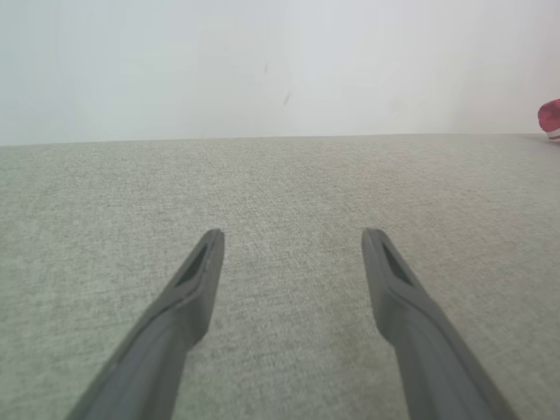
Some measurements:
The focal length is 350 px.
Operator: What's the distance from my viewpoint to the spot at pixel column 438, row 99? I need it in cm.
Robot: 58.1 centimetres.
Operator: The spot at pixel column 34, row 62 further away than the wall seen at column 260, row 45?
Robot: No.
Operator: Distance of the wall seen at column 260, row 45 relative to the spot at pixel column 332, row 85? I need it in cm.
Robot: 12.1 centimetres.
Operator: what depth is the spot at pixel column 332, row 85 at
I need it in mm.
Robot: 501 millimetres.
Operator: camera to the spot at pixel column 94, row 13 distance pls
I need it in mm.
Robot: 363 millimetres.
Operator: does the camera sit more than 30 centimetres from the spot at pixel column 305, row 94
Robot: Yes.
